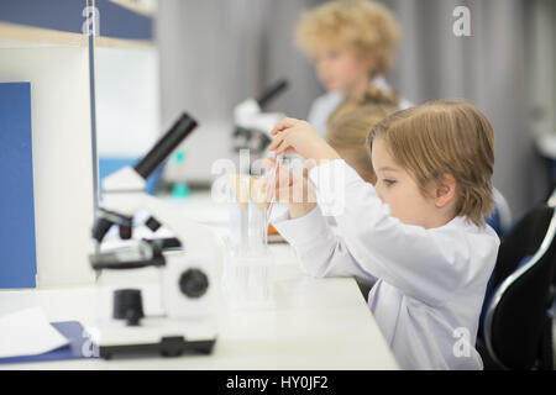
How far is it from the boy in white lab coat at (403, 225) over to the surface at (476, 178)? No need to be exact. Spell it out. eighteen centimetres
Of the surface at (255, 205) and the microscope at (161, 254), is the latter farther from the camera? no
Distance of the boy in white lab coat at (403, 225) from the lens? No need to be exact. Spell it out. one hundred sixty-five centimetres
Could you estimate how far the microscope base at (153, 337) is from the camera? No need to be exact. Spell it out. one hundred fifty centimetres
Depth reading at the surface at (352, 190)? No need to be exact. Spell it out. one hundred sixty-one centimetres
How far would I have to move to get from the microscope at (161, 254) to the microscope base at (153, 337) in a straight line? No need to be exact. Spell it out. twelve centimetres
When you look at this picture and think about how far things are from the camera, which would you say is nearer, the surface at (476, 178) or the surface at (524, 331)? the surface at (476, 178)
